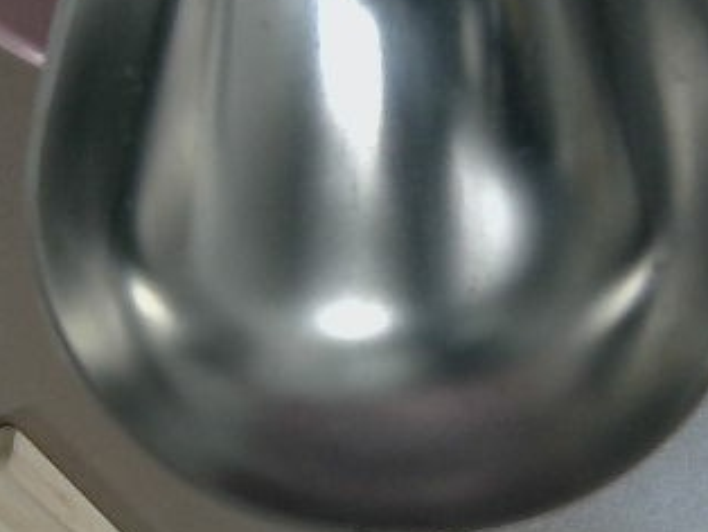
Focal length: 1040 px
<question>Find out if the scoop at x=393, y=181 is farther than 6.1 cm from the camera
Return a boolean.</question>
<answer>True</answer>
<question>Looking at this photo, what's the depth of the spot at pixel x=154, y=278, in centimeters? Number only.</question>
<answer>10.4</answer>
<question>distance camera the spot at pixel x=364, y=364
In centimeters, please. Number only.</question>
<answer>10.2</answer>
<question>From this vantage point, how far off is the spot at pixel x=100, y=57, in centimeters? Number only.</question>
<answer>10.9</answer>
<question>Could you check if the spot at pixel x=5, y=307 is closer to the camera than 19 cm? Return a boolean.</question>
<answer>False</answer>
